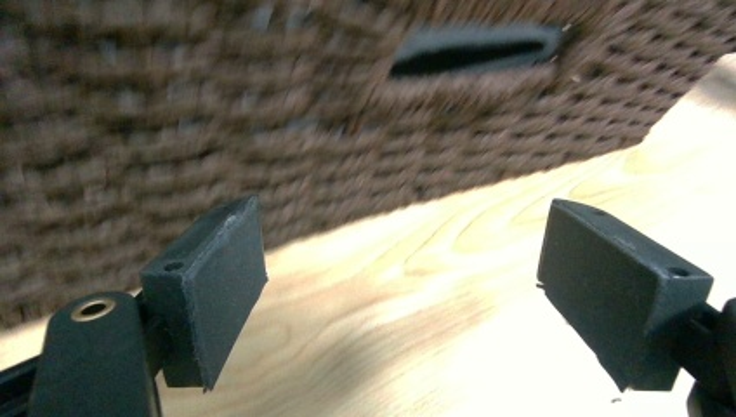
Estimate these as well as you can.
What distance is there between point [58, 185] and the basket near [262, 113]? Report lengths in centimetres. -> About 5.4 centimetres
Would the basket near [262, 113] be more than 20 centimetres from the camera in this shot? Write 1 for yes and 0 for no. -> 0
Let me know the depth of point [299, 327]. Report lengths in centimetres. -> About 13.9 centimetres
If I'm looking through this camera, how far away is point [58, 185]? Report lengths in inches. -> About 3.7 inches
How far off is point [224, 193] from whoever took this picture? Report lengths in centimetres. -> About 12.2 centimetres
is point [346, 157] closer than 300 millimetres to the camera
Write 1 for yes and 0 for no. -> 1
